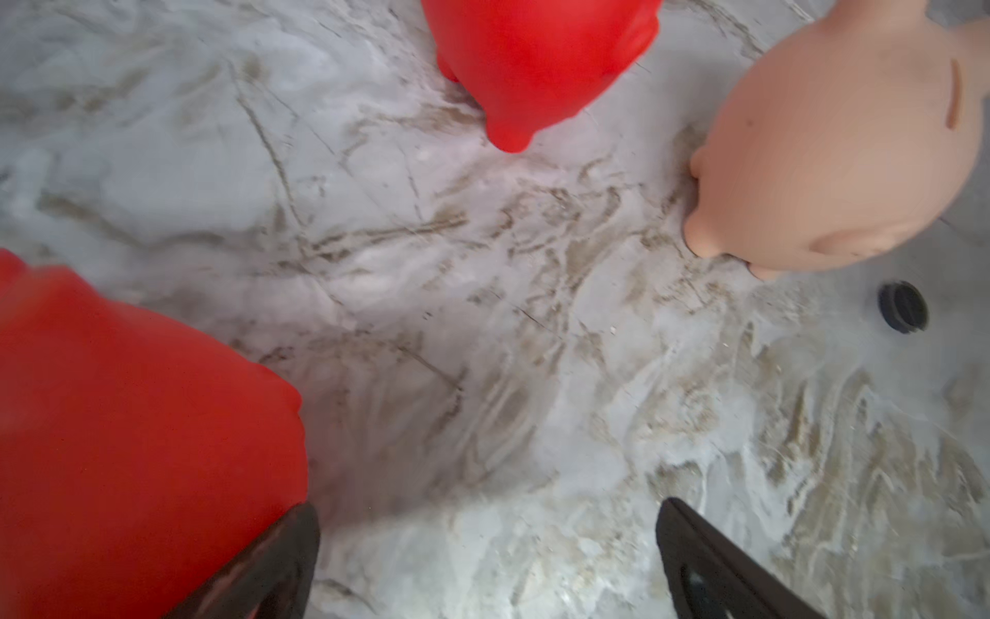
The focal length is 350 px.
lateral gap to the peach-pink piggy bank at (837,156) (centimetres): right by 15
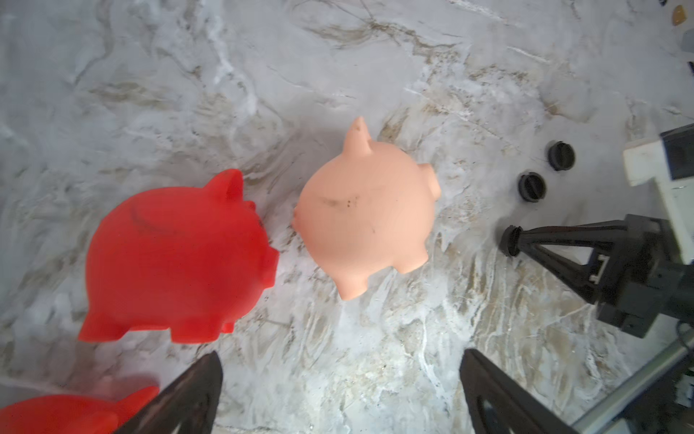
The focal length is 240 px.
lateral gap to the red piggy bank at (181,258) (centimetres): left by 10
